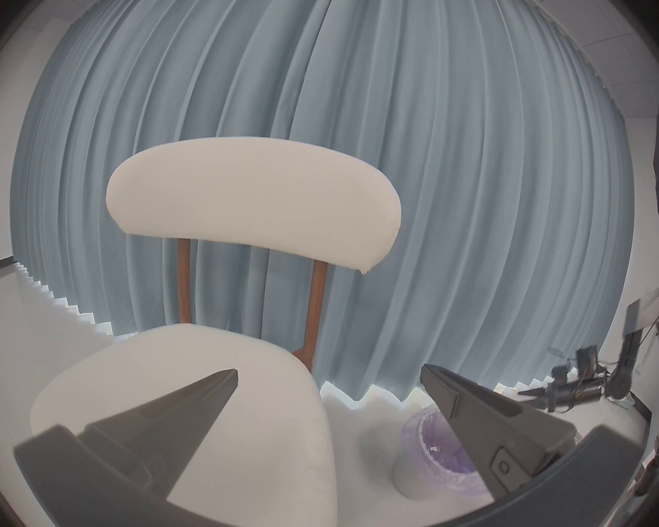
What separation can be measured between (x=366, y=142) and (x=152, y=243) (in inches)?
30.00

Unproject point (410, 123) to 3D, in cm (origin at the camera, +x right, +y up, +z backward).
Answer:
(23.5, 40.9, -48.3)

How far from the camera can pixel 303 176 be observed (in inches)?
10.68

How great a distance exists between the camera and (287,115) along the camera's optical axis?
432 millimetres

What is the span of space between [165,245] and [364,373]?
2.630 ft

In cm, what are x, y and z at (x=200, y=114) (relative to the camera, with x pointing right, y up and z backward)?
(-36.9, 43.9, -42.5)

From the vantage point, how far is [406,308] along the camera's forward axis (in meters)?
0.664

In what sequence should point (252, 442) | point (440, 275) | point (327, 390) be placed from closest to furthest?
point (252, 442), point (440, 275), point (327, 390)

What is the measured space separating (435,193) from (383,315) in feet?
1.406

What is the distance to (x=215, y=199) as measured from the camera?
28.5cm

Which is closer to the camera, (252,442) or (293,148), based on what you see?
(252,442)

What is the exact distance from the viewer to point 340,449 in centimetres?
49.0

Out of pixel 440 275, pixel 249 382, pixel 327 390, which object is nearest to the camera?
pixel 249 382

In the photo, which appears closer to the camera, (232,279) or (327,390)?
(232,279)

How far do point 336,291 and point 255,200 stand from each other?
1.065ft

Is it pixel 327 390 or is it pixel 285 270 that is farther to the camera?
pixel 327 390

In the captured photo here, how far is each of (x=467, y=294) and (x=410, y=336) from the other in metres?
0.265

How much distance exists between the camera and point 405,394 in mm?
685

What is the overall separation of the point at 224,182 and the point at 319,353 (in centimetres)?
51.7

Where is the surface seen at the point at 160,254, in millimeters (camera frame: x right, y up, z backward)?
(-591, 39, -560)

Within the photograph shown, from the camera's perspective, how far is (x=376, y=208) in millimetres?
243

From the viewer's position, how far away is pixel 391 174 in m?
0.549

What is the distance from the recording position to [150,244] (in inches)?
21.25
